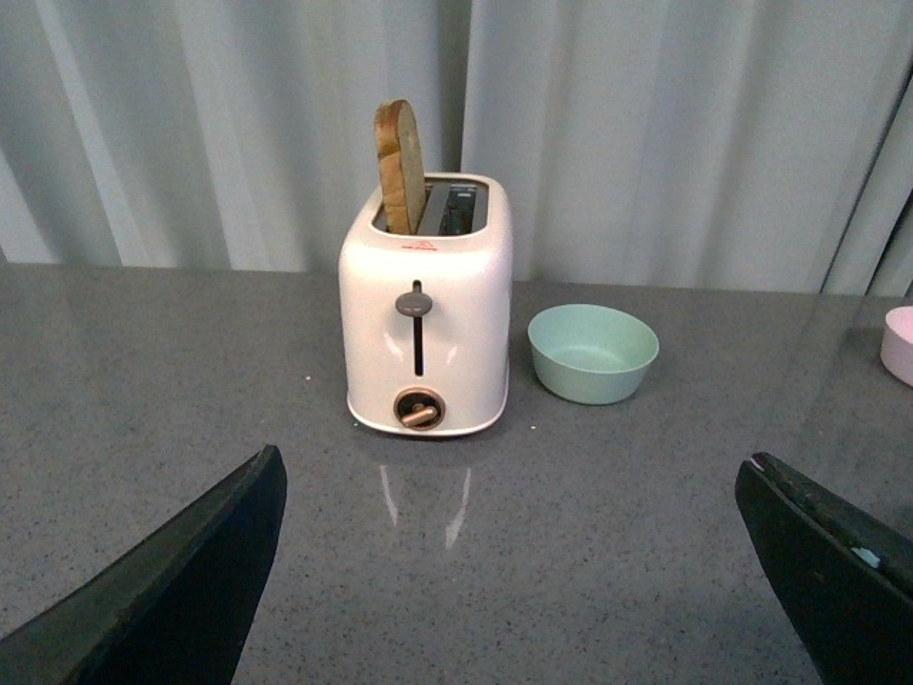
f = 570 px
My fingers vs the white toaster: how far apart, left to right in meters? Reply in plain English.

With respect to the gripper tips, the lateral displacement of the white toaster is 0.029 m to the left.

